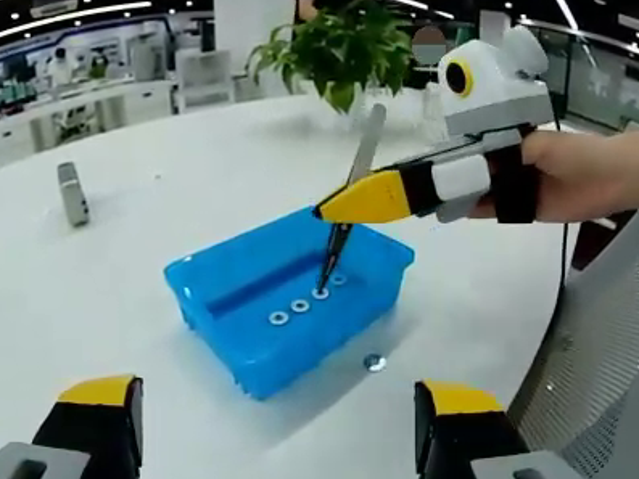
farther target (pixel 181,291, pixel 456,245) = pixel 456,245
farther target (pixel 74,42, pixel 465,200) = pixel 74,42
farther target (pixel 433,288, pixel 316,384) = pixel 433,288
estimated 3D distance, pixel 456,245 to pixel 316,384 (cm) = 24
distance from camera to pixel 377,127 (cm) = 19
